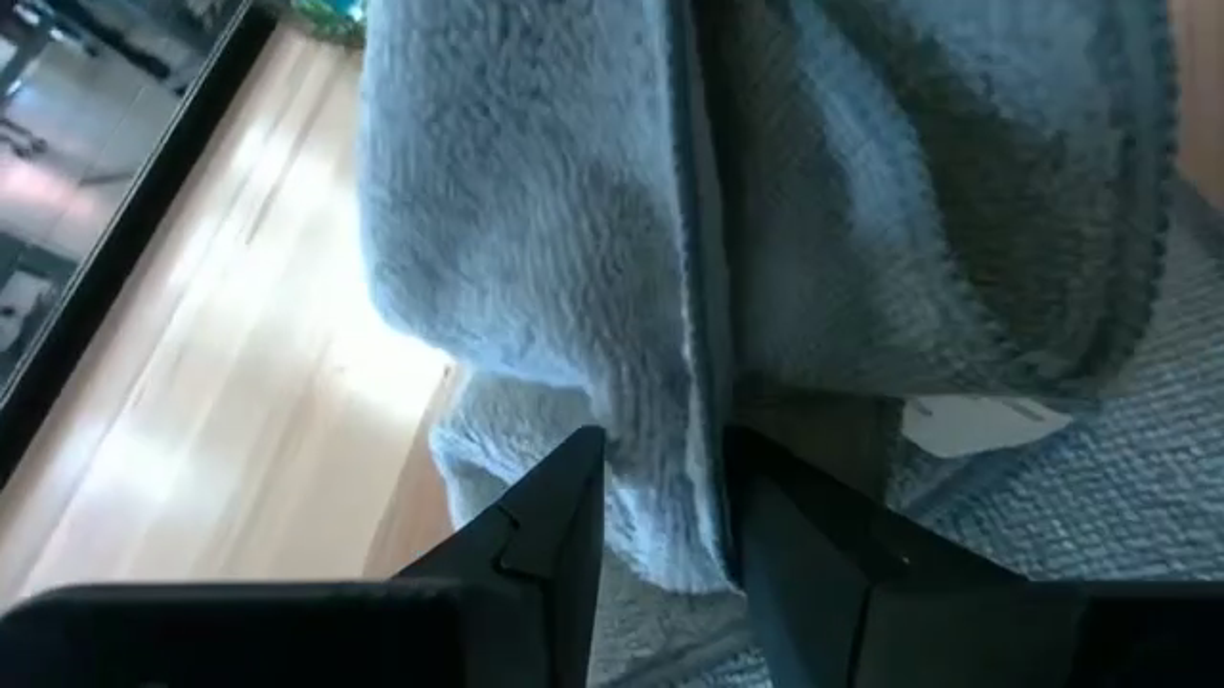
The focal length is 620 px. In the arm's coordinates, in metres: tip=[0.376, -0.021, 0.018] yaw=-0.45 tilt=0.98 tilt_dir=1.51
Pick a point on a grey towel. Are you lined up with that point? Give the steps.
Grey towel: pixel (699, 411)
Going straight down, the gripper lands at: (673, 457)
Offset right in the picture ≈ 0.012 m
Offset up in the picture ≈ 0.001 m
Picture right, in the arm's axes = (cos(yaw), sin(yaw)) = (cos(-0.45), sin(-0.45)) = (0.900, -0.435)
Picture up, in the arm's axes = (-sin(yaw), cos(yaw)) = (0.435, 0.900)
Move = offset right · picture right + offset up · picture up = 0.012 · (0.900, -0.435) + 0.001 · (0.435, 0.900) = (0.011, -0.004) m
Goal = tip + move = (0.376, -0.021) + (0.011, -0.004) = (0.387, -0.025) m
Distance to move = √(0.011² + (-0.004)²) = 0.012 m
Lined up (within 0.02 m)? 0.012 < 0.02, so yes
